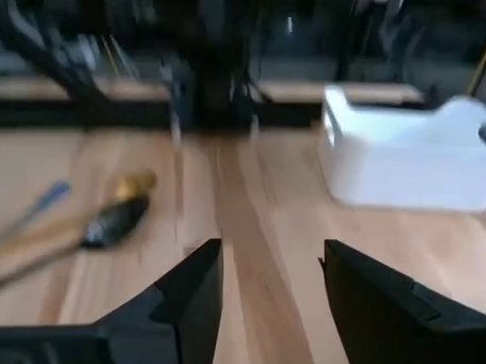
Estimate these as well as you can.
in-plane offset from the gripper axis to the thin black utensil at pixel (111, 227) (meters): left by 0.128, then down by 0.080
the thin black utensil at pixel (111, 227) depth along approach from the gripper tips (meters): 0.178
